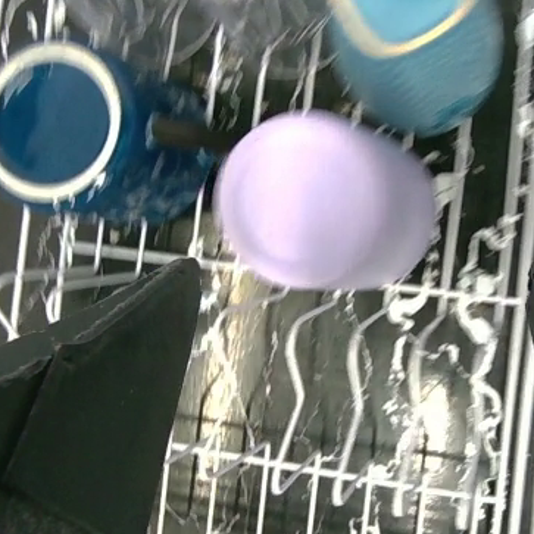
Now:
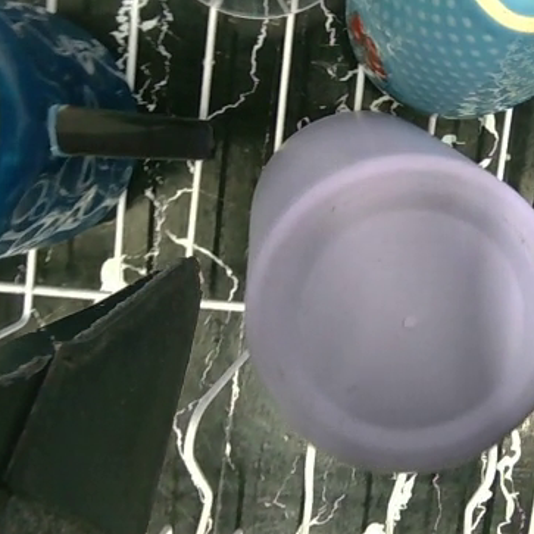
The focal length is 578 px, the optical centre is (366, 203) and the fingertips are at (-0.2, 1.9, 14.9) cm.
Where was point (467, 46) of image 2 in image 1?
[372, 68]
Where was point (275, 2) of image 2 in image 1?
[303, 67]
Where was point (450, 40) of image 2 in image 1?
[365, 67]
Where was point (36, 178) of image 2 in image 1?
[141, 163]
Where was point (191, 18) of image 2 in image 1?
[253, 78]
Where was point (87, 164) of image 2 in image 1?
[171, 157]
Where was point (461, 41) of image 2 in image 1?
[367, 67]
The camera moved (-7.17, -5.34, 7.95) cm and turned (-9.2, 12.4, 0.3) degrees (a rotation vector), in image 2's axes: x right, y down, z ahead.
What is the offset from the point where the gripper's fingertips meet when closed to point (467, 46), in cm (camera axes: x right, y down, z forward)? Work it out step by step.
Same point in image 1: (372, 68)
Lens distortion: small
Corrected for the turn = (372, 68) rotated by (9.2, -12.4, -0.3) degrees = (241, -39)
Disparity in x = 241 - 467 = -226 px
Pixels from centre = 241 - 366 = -125 px
Depth = (focal length × move right - pixels from centre × move ahead) / disparity = (578 × (-7.17) - (-125) × 7.95) / (-226) = (-4144.26 - (-993.75)) / (-226) = -3150.51 / (-226) = 13.9 cm
Right of the camera = (x - centre x) × depth / focal length = (467 - 366) × 13.9 / 578 = 2.4 cm
Down from the camera = (y - centre y) × depth / focal length = (46 - 203) × 13.9 / 578 = -3.8 cm
From the fingertips = (right, down, depth) - fingertips = (2.4, -3.8, 13.9) - (-0.2, 1.9, 14.9) = (2.6, -5.7, -1.0) cm
Would the fingertips close on that exact spot? no
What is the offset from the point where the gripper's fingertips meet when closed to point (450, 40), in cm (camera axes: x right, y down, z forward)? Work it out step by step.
Same point in image 1: (365, 67)
Lens distortion: small
Corrected for the turn = (365, 67) rotated by (9.2, -12.4, -0.3) degrees = (233, -41)
Disparity in x = 233 - 450 = -217 px
Pixels from centre = 233 - 366 = -133 px
Depth = (focal length × move right - pixels from centre × move ahead) / disparity = (578 × (-7.17) - (-133) × 7.95) / (-217) = (-4144.26 - (-1057.35)) / (-217) = -3086.91 / (-217) = 14.2 cm
Right of the camera = (x - centre x) × depth / focal length = (450 - 366) × 14.2 / 578 = 2.1 cm
Down from the camera = (y - centre y) × depth / focal length = (40 - 203) × 14.2 / 578 = -4.0 cm
From the fingertips = (right, down, depth) - fingertips = (2.1, -4.0, 14.2) - (-0.2, 1.9, 14.9) = (2.3, -5.9, -0.7) cm
Would the fingertips close on that exact spot? no
